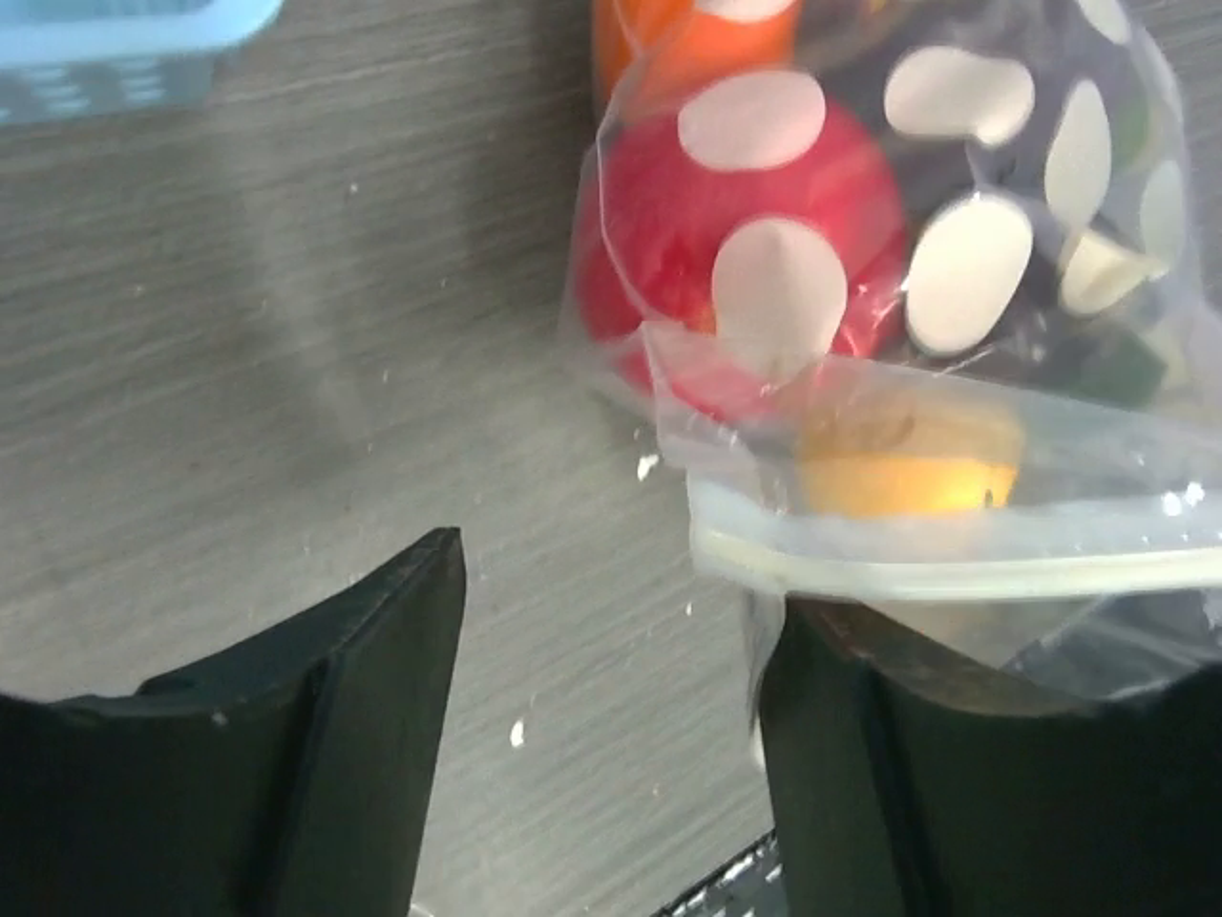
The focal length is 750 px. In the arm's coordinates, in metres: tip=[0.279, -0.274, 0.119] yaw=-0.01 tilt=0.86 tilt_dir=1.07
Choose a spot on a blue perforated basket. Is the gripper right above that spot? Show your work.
Blue perforated basket: pixel (79, 58)
Spot straight below the gripper: (448, 472)
Error right in the picture ≈ -0.082 m
Error up in the picture ≈ 0.081 m
Picture right, in the arm's axes = (cos(yaw), sin(yaw)) = (cos(-0.01), sin(-0.01)) = (1.000, -0.010)
Picture up, in the arm's axes = (-sin(yaw), cos(yaw)) = (0.010, 1.000)
Move = error right × picture right + error up × picture up = -0.082 × (1.000, -0.010) + 0.081 × (0.010, 1.000) = (-0.081, 0.082) m
Goal = tip + move = (0.279, -0.274) + (-0.081, 0.082) = (0.198, -0.192) m
Distance to move = √((-0.081)² + 0.082²) = 0.115 m
Lined up (within 0.02 m)? 0.115 ≥ 0.02, so no
